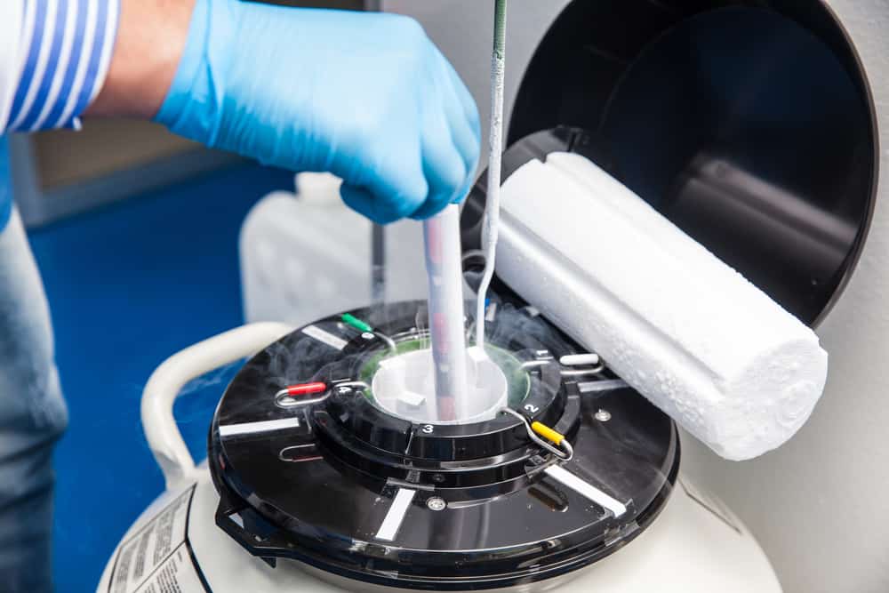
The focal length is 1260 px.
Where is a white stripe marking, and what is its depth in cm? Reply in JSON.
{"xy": [586, 490], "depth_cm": 70.0}
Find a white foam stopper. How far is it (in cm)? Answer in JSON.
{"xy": [657, 308], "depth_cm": 74.0}
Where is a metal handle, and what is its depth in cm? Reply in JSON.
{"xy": [184, 373], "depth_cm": 84.0}
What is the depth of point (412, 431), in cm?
70.3
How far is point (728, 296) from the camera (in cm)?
72.4
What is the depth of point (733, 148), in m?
0.884
